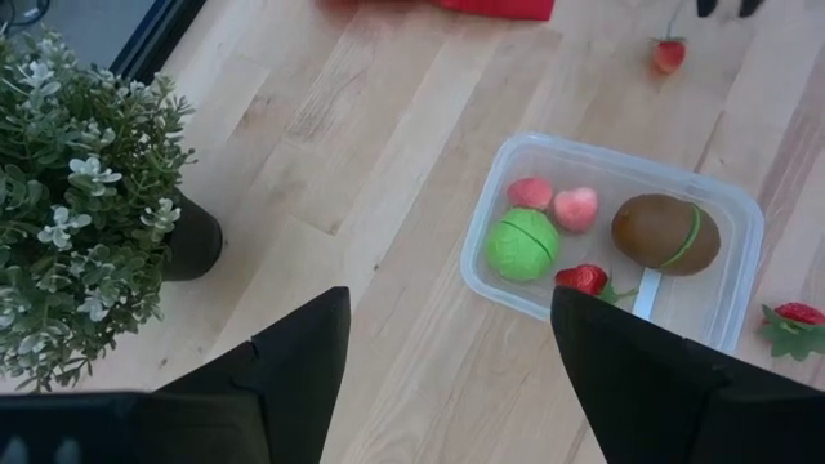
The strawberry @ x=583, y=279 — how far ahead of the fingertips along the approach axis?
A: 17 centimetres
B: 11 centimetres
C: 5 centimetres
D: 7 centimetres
A
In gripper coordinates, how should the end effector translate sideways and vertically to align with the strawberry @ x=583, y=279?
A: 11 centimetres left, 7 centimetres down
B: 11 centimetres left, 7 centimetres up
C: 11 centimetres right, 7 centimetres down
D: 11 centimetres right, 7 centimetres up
C
